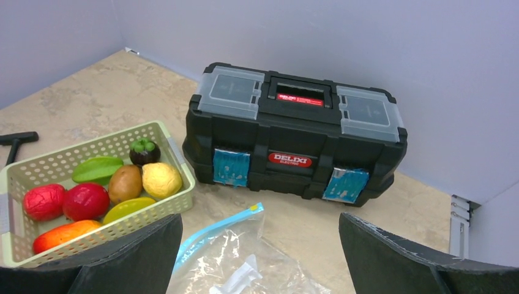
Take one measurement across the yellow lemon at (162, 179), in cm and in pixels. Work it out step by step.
True span ≈ 7.4 cm
Edges: (142, 181), (181, 179)
Apparent span = √((181 - 142)² + (181 - 179)²) = 39 px
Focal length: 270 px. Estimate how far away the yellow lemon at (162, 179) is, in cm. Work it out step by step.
Distance = focal length × true span / apparent span = 270 × 7.4 / 39 = 51.2 cm
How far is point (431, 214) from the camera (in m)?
0.62
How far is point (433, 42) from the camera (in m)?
0.48
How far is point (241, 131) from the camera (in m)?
0.46
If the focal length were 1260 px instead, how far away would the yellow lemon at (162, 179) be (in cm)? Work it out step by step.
Distance = focal length × true span / apparent span = 1260 × 7.4 / 39 = 239.1 cm
